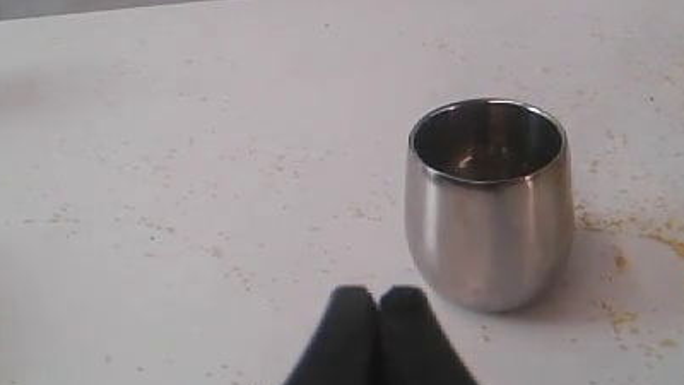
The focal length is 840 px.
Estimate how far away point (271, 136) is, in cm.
51.5
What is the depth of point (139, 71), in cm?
61.6
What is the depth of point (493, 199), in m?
0.33
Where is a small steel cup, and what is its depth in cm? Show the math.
Pixel: (488, 165)
Endpoints: (489, 100), (489, 310)
Size in pixels = 310 - 100 = 210 px
Real size ~ 9.3 cm
Distance from the camera = focal length * real size / size in pixels = 840 * 9.3 / 210 = 37.2 cm
